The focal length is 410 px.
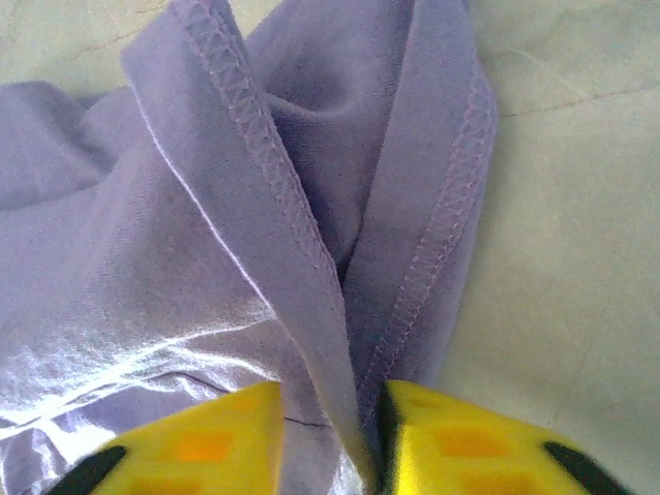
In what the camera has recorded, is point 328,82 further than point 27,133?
No

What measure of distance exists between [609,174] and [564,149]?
1.0 centimetres

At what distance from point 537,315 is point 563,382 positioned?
16 millimetres

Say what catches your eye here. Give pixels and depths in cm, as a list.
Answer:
- shirt (308,259): 8.1 cm

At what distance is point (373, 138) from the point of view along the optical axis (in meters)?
0.09

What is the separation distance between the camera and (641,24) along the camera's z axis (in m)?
0.08

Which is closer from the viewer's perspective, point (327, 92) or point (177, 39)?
point (177, 39)

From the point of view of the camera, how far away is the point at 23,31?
21.1 centimetres

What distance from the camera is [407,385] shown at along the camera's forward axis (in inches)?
3.36

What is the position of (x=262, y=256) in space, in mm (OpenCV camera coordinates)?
(-13, 2, 77)

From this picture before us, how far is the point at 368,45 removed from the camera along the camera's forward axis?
9.2cm

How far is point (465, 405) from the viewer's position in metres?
0.08

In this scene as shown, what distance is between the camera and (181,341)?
11.9 centimetres

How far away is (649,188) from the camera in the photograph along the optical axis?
0.08m

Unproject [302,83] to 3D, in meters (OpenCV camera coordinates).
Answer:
(-0.007, -0.041, 0.101)

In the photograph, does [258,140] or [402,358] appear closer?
[258,140]

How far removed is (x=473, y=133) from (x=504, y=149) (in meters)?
0.01
